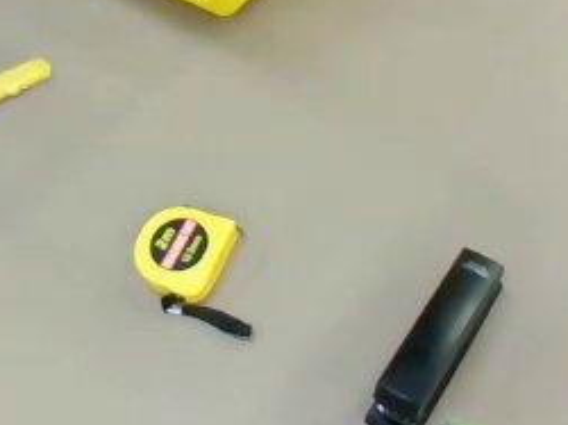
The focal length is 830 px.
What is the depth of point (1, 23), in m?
0.703
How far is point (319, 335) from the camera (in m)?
0.502
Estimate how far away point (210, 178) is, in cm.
57.7
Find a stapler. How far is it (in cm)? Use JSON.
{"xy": [437, 344], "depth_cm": 44.3}
